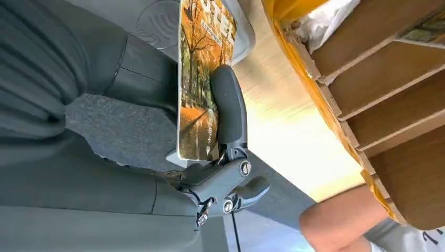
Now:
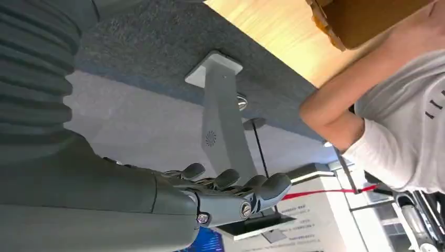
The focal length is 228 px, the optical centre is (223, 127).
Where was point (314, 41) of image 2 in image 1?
[324, 165]
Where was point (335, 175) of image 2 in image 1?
out of view
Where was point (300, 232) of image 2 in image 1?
out of view
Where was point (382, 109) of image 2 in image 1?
[383, 229]
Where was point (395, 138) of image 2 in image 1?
out of view
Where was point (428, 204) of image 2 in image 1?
out of view
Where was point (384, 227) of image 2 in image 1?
out of view
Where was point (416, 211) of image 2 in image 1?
out of view
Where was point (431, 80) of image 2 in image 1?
hidden
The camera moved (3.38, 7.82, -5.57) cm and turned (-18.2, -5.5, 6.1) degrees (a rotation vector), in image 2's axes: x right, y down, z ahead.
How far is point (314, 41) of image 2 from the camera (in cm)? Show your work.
In image 1: (324, 165)
Lens distortion: small
Without the rotation = (324, 165) rotated by (18.2, 5.5, -6.1) degrees = (352, 79)
Parallax in x = 352 - 314 = 38 px
Pixels from centre = 352 - 223 = 129 px
Depth = (focal length * move right - pixels from centre * move ahead) / parallax = (228 * 3.38 - 129 * (-5.57)) / 38 = (770.64 - (-718.53)) / 38 = 1489.17 / 38 = 39.2 cm
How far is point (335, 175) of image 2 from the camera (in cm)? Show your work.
In image 1: out of view, so can't triangulate
Estimated depth ~ 473.2 cm
